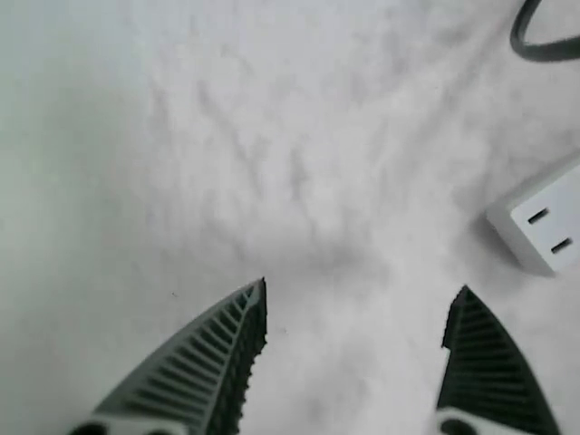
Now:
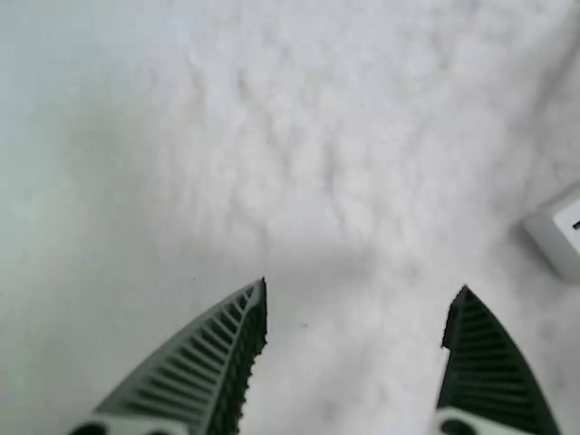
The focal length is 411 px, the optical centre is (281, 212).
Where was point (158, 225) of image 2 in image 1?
[135, 244]
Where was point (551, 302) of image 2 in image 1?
[514, 291]
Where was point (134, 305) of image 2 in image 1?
[119, 323]
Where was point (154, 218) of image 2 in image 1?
[131, 238]
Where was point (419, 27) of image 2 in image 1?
[372, 33]
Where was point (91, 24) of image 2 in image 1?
[52, 49]
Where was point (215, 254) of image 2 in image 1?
[193, 268]
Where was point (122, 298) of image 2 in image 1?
[107, 317]
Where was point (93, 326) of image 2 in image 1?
[81, 346]
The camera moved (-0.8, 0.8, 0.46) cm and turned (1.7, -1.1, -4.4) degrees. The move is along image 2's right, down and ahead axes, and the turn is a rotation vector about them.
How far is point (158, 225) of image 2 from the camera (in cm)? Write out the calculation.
Match in image 1: (135, 244)
Lens distortion: small
With the camera's turn undone = (135, 244) rotated by (-1.7, 1.1, 4.4) degrees = (141, 245)
Shift in y = 245 - 225 = 20 px
Pixels from centre = 245 - 212 = 33 px
Depth = (focal length * move down - pixels from centre * move ahead) / shift = (411 * 0.8 - 33 * 0.46) / 20 = (328.8 - 15.18) / 20 = 313.62 / 20 = 15.7 cm
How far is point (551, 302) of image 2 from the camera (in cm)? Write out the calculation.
Match in image 1: (514, 291)
Lens distortion: small
With the camera's turn undone = (514, 291) rotated by (-1.7, 1.1, 4.4) degrees = (519, 323)
Shift in x = 519 - 551 = -32 px
Pixels from centre = 519 - 281 = 238 px
Depth = (focal length * move right - pixels from centre * move ahead) / shift = (411 * (-0.8) - 238 * 0.46) / (-32) = (-328.8 - 109.48) / (-32) = -438.28 / (-32) = 13.7 cm
